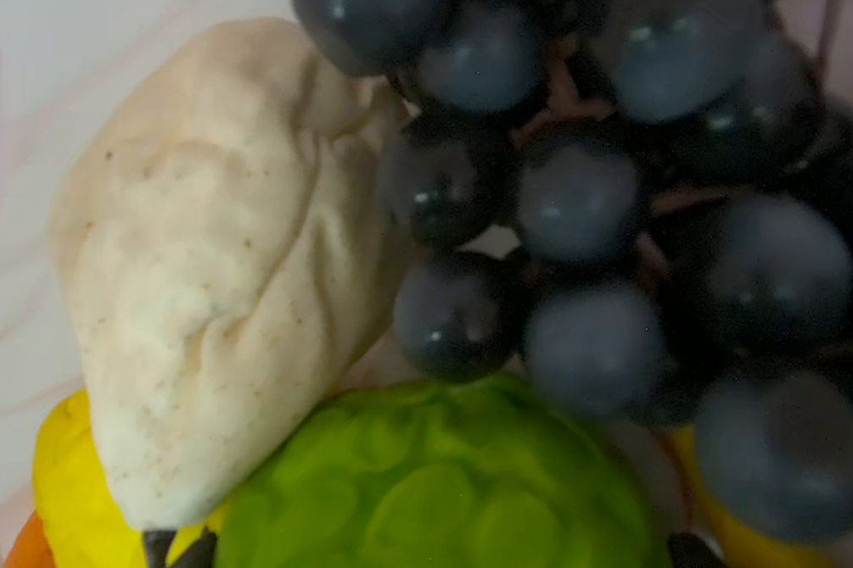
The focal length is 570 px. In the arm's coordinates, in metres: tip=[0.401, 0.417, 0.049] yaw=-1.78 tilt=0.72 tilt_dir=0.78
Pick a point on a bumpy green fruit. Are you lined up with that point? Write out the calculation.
Bumpy green fruit: at (421, 478)
Spot straight below the gripper: (449, 561)
Gap right in the image ~ 0.005 m, ignoring height (the point only appears left of the landing spot because of the viewpoint)
Gap up in the image ~ 0.020 m
Image right, in the arm's axes = (cos(yaw), sin(yaw)) = (cos(-1.78), sin(-1.78)) = (-0.208, -0.978)
Image up, in the arm's axes = (-sin(yaw), cos(yaw)) = (0.978, -0.208)
Move = gap right * image right + gap up * image up = 0.005 * (-0.208, -0.978) + 0.020 * (0.978, -0.208) = (0.019, -0.009) m
New position = tip + move = (0.401, 0.417) + (0.019, -0.009) = (0.420, 0.408) m
Length of the move = sqrt(0.019**2 + (-0.009)**2) = 0.021 m
Lined up (within 0.02 m)? 0.021 >= 0.02, so no
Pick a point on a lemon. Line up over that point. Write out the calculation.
Lemon: at (77, 515)
Spot straight below the gripper: (449, 561)
Gap right in the image ~ -0.081 m
Gap up in the image ~ -0.010 m, ignoring height (the point only appears above the landing spot because of the viewpoint)
Image right, in the arm's axes = (cos(yaw), sin(yaw)) = (cos(-1.78), sin(-1.78)) = (-0.208, -0.978)
Image up, in the arm's axes = (-sin(yaw), cos(yaw)) = (0.978, -0.208)
Move = gap right * image right + gap up * image up = -0.081 * (-0.208, -0.978) + (-0.010) * (0.978, -0.208) = (0.007, 0.081) m
New position = tip + move = (0.401, 0.417) + (0.007, 0.081) = (0.408, 0.498) m
Length of the move = sqrt(0.007**2 + 0.081**2) = 0.081 m
Already lined up (within 0.02 m)? 0.081 >= 0.02, so no
